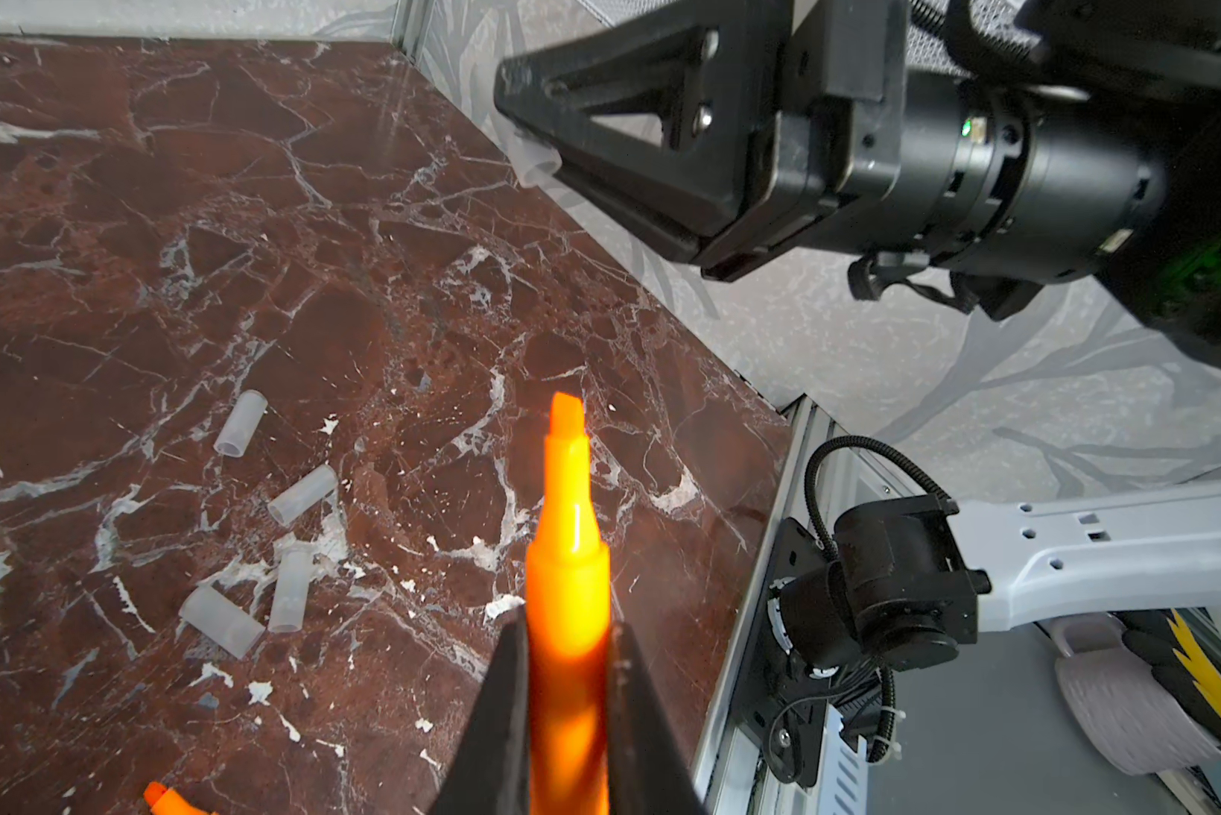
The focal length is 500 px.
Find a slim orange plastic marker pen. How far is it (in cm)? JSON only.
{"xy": [567, 580], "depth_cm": 8.0}
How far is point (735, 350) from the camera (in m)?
0.685
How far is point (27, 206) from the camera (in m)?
0.317
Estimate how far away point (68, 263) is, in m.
0.310
